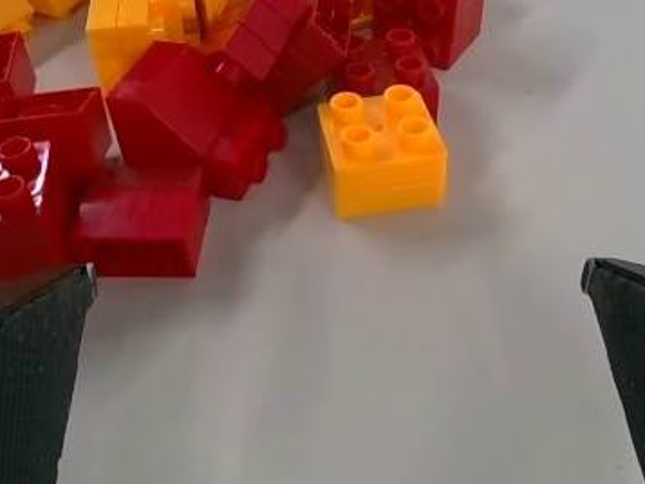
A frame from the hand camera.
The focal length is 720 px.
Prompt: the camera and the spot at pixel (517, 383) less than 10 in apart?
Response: yep

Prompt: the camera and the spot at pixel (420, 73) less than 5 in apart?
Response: nope

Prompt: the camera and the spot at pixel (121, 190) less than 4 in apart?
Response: nope

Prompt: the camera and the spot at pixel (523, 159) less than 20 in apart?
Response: yep

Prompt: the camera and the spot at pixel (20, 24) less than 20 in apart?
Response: yep

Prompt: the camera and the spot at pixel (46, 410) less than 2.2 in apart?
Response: nope

